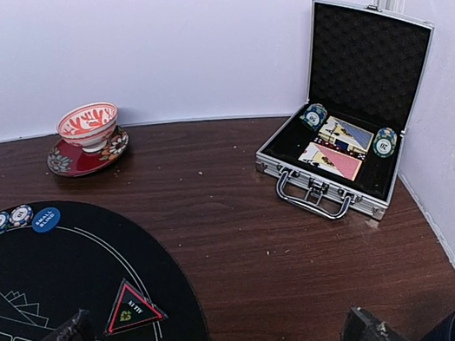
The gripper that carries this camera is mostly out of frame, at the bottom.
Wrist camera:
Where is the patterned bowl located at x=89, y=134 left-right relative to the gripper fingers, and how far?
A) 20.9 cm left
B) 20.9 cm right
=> A) 20.9 cm left
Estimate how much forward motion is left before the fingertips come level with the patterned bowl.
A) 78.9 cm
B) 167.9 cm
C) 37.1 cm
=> C) 37.1 cm
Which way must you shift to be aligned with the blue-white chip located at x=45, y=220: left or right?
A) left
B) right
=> A) left
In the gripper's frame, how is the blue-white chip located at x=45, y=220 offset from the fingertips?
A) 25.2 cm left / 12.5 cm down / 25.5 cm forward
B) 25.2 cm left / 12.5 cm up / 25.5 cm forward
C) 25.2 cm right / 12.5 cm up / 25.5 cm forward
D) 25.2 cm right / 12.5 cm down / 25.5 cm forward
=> A) 25.2 cm left / 12.5 cm down / 25.5 cm forward
